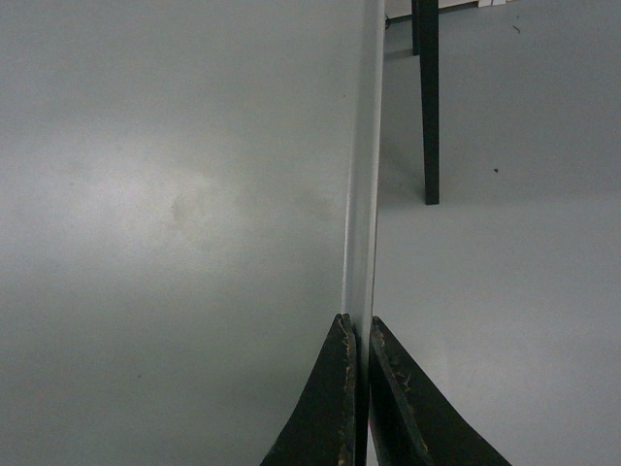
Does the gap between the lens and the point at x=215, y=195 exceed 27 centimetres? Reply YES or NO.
NO

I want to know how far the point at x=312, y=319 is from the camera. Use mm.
The camera is 107 millimetres from the point at x=312, y=319.

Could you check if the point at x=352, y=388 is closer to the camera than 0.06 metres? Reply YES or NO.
NO

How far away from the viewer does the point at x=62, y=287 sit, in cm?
Approximately 12.1 centimetres.

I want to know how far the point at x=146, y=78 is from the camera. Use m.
That's 0.133 metres.

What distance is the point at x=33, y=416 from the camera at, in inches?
Around 4.5 inches.

